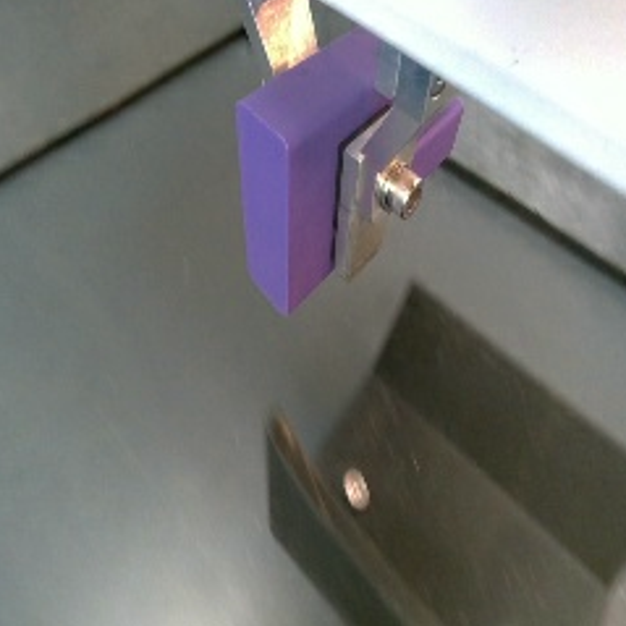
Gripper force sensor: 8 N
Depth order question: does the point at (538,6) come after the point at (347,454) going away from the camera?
No
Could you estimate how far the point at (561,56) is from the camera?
0.063m
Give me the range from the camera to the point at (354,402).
0.202m
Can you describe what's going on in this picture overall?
A purple block hangs near the top of the view, next to a metal bracket with a shiny bolt. Below it, a dark U-shaped channel with a hole in its base sits on a smooth grey surface. A pale panel edge crosses the upper right corner.
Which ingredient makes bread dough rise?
Yeast
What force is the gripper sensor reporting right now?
The gripper force sensor reads 8 N.
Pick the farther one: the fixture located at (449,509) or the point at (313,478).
The fixture located at (449,509)
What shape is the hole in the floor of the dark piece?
The hole is round, though it looks oval from this angle.
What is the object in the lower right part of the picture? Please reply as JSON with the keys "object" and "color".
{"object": "U-shaped channel", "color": "dark grey-brown"}
